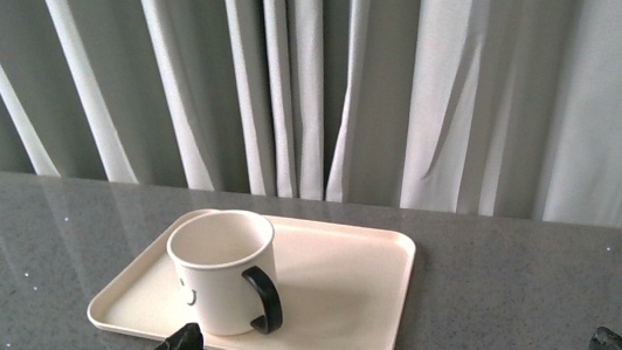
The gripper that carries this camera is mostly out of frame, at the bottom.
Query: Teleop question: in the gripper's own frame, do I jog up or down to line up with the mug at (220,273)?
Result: down
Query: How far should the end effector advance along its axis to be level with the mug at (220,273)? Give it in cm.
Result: roughly 24.0 cm
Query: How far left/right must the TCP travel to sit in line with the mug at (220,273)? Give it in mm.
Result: 122 mm left
